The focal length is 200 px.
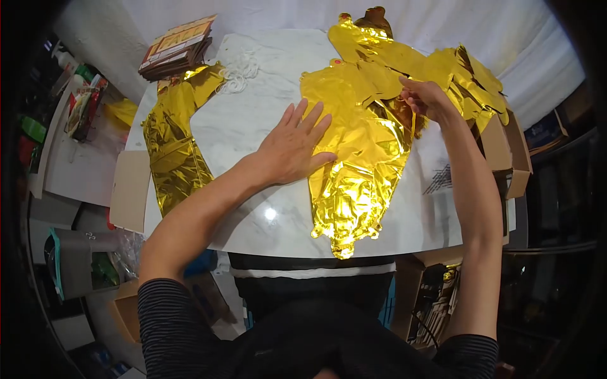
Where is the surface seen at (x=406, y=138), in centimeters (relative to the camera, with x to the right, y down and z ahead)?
(21.3, -9.4, 36.6)

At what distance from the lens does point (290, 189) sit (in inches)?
13.56

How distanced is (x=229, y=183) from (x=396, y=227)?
11.83 inches

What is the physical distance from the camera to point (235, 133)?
14.34 inches

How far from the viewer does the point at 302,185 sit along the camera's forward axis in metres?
0.345

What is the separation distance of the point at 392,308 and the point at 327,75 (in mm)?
785

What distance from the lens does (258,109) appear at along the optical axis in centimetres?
37.7

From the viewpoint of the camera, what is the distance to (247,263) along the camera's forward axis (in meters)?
0.449

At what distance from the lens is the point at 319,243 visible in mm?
323

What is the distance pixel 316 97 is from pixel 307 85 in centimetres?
3.9

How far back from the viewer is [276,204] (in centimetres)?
33.7

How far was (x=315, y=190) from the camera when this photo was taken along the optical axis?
341 millimetres

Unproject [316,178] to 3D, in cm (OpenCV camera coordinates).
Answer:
(1.8, -0.8, 34.9)

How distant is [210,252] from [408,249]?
2.700ft

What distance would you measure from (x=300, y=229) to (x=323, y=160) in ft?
0.412

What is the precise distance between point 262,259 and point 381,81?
520mm

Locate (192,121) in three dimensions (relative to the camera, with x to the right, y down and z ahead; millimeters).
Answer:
(-257, -139, 367)

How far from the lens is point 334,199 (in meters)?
0.338
